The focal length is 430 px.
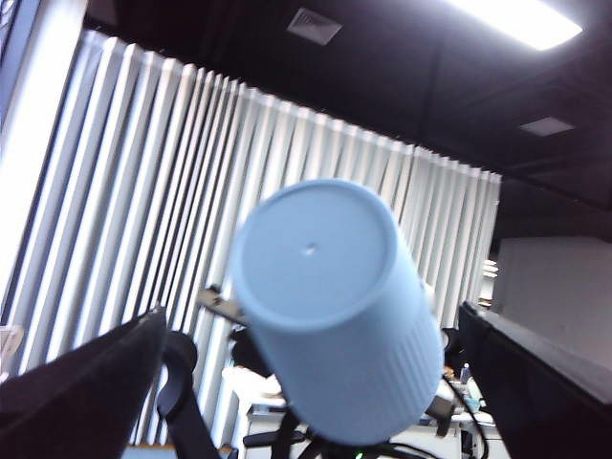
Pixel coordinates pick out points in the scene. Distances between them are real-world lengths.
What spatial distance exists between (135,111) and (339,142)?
1382 millimetres

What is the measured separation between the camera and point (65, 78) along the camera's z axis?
7.739ft

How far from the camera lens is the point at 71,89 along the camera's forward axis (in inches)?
96.12

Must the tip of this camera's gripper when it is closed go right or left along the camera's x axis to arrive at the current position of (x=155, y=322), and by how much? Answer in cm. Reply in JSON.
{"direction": "left", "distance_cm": 4.4}

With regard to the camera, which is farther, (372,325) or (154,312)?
(372,325)

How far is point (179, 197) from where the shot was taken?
2.668m

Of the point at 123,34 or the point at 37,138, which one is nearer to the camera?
the point at 37,138

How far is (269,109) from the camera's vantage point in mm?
2942

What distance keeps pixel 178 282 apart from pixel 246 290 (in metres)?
2.619

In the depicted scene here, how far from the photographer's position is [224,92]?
9.220ft

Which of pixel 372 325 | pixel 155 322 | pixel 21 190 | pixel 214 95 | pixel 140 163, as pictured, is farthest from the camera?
pixel 214 95

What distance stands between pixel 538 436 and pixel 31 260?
2.749 meters

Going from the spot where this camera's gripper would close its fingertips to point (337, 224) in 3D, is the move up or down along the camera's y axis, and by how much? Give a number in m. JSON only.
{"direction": "up", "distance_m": 0.029}

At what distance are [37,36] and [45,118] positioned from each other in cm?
42.7

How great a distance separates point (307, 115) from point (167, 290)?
1.507 m

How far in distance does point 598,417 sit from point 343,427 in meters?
0.130

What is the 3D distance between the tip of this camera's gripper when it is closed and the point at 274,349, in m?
0.051

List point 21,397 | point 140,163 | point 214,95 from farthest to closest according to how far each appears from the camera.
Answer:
point 214,95, point 140,163, point 21,397

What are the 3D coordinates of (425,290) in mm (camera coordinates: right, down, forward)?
(54, 29, 208)

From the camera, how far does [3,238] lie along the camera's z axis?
7.327 feet

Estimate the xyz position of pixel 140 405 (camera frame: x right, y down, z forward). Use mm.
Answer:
(-46, 46, 115)

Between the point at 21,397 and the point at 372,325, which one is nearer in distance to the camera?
the point at 21,397

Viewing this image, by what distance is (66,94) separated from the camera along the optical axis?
95.65 inches

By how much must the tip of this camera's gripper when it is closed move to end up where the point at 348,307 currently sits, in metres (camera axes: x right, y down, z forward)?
(0.014, 0.002, 0.032)

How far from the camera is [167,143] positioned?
2650mm

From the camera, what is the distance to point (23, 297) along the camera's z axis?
2.325 m

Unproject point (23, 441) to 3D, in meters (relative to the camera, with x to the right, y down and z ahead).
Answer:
(-0.050, 0.037, 0.075)
